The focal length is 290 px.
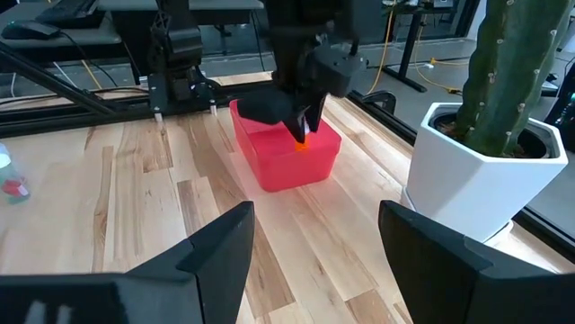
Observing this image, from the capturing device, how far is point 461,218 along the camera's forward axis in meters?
0.31

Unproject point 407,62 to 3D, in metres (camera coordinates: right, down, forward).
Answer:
(1.266, -1.118, 3.245)

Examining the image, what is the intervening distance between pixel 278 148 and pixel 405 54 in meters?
3.20

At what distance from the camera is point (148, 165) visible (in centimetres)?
45.0

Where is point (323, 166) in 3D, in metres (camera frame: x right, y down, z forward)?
(0.043, 0.006, 0.421)

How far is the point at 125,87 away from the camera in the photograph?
2.165 feet

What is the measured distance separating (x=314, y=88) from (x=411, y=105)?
8.770 feet

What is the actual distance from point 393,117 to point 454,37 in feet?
18.16

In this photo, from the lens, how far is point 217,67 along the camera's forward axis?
3.20 m

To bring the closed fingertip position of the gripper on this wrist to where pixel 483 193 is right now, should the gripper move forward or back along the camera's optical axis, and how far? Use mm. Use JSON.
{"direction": "forward", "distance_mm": 173}

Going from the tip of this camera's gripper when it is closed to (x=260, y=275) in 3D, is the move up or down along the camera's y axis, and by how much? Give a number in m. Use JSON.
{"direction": "down", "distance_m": 0.101}

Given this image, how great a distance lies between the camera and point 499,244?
0.36 m

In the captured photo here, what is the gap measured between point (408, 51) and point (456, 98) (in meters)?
0.73

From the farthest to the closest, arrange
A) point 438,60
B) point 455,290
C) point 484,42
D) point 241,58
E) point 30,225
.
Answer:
point 438,60
point 241,58
point 30,225
point 484,42
point 455,290

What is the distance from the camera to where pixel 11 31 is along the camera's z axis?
0.72 meters

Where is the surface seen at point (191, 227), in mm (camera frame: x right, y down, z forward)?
(-125, 79, 356)

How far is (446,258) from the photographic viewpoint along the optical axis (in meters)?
0.07

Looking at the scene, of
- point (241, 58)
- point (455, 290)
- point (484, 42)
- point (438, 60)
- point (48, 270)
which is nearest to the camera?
point (455, 290)

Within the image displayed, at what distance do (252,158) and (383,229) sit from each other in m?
0.34

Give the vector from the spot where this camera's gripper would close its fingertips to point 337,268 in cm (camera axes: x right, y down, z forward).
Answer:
(3.7, 9.7, 21.0)

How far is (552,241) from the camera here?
36.1 centimetres

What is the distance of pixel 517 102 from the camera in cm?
26.4

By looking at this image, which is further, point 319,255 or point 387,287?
point 319,255

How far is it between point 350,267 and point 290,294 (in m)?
0.07

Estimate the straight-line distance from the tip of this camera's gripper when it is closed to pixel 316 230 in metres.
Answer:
0.26

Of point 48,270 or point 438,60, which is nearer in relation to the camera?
point 48,270

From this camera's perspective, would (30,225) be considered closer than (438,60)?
Yes
